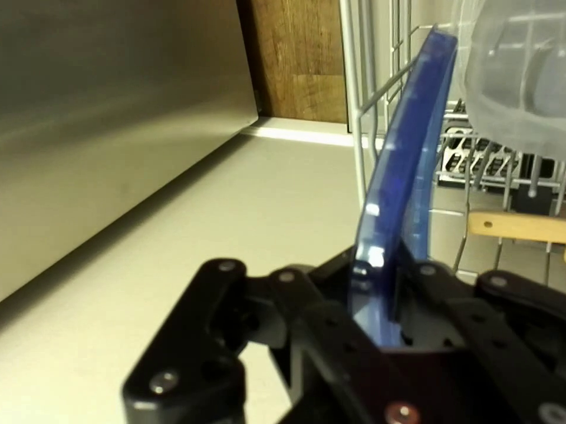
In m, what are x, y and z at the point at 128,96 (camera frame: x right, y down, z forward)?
(-0.247, -0.186, 0.702)

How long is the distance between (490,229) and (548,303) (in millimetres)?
303

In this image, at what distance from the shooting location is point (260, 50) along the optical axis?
102.9cm

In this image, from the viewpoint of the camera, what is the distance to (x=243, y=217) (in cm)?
75.9

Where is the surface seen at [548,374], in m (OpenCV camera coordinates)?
(0.047, 0.029, 0.076)

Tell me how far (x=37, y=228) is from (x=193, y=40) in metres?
0.439

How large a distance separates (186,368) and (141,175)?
706mm

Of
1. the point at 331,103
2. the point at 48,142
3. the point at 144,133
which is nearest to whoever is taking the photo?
the point at 48,142

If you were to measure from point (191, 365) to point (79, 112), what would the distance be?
63.1 cm

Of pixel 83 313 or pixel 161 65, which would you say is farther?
pixel 161 65

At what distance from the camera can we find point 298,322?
0.335 feet

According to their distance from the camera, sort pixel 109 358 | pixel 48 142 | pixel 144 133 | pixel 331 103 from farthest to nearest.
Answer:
pixel 331 103 → pixel 144 133 → pixel 48 142 → pixel 109 358

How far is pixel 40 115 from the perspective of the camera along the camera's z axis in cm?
58.3

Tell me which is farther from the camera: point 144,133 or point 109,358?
point 144,133

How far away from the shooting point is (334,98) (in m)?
1.011

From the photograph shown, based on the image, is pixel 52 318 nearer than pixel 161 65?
Yes

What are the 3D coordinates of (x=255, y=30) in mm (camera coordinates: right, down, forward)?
(-63, -422, 1007)

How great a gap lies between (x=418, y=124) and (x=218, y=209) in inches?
26.10

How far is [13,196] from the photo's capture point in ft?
1.867

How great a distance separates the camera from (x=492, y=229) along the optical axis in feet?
1.260

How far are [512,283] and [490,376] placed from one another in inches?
1.82

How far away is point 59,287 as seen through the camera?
2.170 ft

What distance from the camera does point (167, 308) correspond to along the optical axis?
597mm
